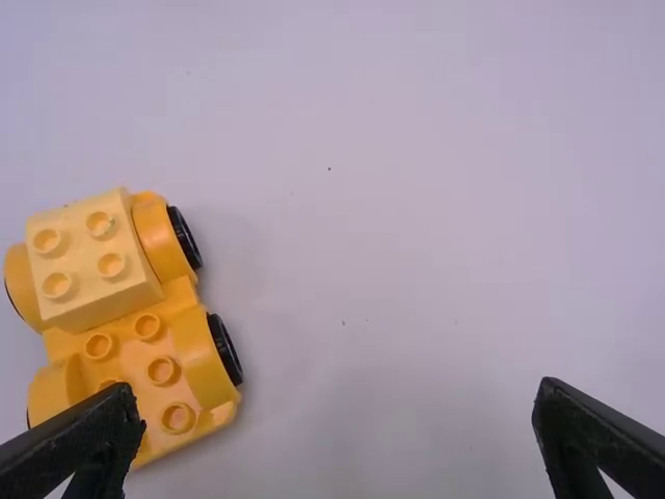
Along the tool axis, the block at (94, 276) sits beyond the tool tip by 40mm.
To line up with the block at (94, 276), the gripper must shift left.
